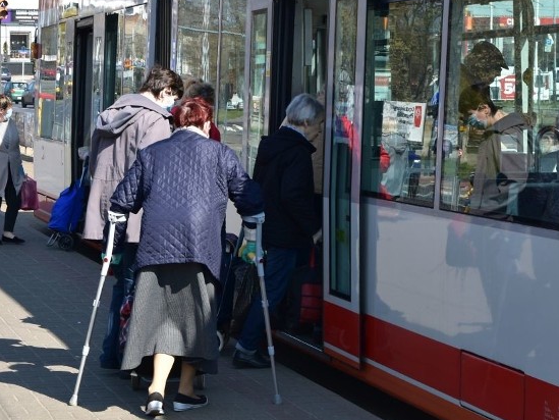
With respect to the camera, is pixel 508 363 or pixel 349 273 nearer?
pixel 508 363

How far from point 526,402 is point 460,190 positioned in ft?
3.46

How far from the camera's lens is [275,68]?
8731 mm

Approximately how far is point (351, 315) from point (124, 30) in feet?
20.4

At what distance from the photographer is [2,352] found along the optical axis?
894 cm

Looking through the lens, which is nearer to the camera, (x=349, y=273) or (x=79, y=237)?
(x=349, y=273)

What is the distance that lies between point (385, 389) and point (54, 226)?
745 centimetres

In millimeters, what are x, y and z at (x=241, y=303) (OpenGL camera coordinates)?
(-242, -599, -8830)

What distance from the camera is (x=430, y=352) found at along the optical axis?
256 inches

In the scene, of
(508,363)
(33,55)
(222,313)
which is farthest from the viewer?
(33,55)

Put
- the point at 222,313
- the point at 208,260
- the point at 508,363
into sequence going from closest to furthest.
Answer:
the point at 508,363
the point at 208,260
the point at 222,313

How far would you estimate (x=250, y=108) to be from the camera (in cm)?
924

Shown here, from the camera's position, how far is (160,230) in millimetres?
7053

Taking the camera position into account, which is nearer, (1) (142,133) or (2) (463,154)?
(2) (463,154)

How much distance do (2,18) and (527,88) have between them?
1047 inches

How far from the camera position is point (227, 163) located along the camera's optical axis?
23.5 ft

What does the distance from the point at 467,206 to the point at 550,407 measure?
1.07m

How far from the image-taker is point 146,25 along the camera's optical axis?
11949 mm

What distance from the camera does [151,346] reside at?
723 cm

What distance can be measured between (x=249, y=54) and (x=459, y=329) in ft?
11.6

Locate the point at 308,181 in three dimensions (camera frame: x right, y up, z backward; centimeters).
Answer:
(17, 16, -803)

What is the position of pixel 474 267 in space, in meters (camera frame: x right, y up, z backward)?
(0.86, -0.25, -6.01)

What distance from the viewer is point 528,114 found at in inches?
220
